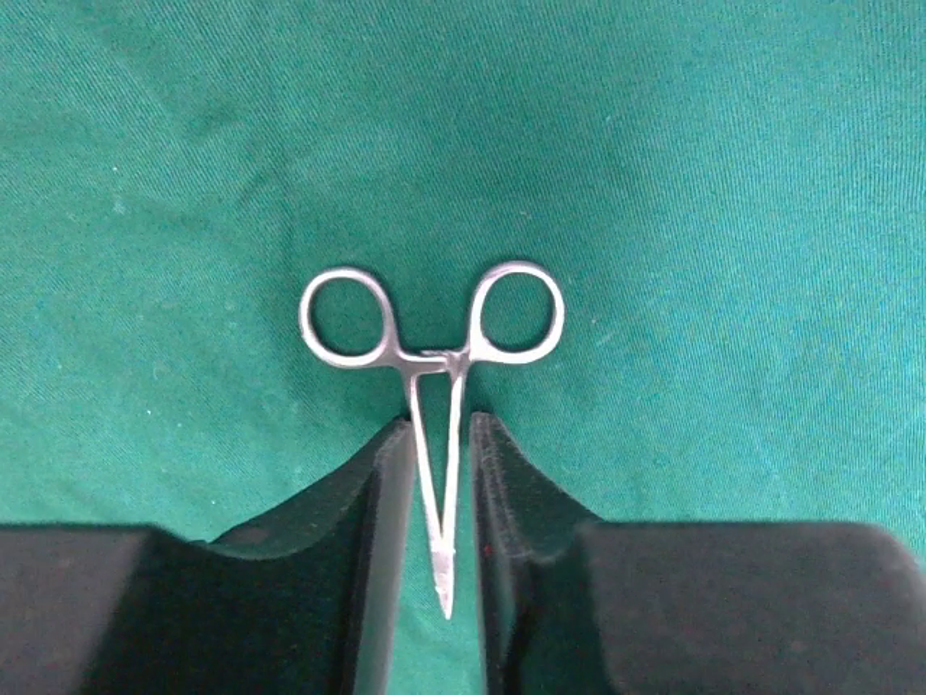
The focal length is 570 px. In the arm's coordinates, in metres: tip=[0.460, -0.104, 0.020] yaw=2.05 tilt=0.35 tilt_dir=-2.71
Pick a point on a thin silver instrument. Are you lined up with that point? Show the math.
Thin silver instrument: pixel (478, 348)
Spot straight below the gripper: (441, 425)
Gap right in the picture ≈ 0.010 m
Gap up in the picture ≈ 0.023 m
Picture right, in the arm's axes = (cos(yaw), sin(yaw)) = (cos(2.05), sin(2.05)) = (-0.461, 0.887)
Picture up, in the arm's axes = (-sin(yaw), cos(yaw)) = (-0.887, -0.461)
Move = gap right · picture right + gap up · picture up = 0.010 · (-0.461, 0.887) + 0.023 · (-0.887, -0.461) = (-0.025, -0.002) m
Target = tip + move = (0.460, -0.104) + (-0.025, -0.002) = (0.435, -0.106) m
Distance to move = √((-0.025)² + (-0.002)²) = 0.025 m
Lined up (within 0.02 m)? 0.025 ≥ 0.02, so no
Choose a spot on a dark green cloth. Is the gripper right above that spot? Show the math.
Dark green cloth: pixel (709, 165)
Spot straight below the gripper: (441, 425)
Gap right in the picture ≈ 0.057 m
Gap up in the picture ≈ 0.066 m
Picture right, in the arm's axes = (cos(yaw), sin(yaw)) = (cos(2.05), sin(2.05)) = (-0.461, 0.887)
Picture up, in the arm's axes = (-sin(yaw), cos(yaw)) = (-0.887, -0.461)
Move = gap right · picture right + gap up · picture up = 0.057 · (-0.461, 0.887) + 0.066 · (-0.887, -0.461) = (-0.085, 0.020) m
Target = tip + move = (0.460, -0.104) + (-0.085, 0.020) = (0.375, -0.084) m
Distance to move = √((-0.085)² + 0.020²) = 0.087 m
Lined up (within 0.02 m)? 0.087 ≥ 0.02, so no
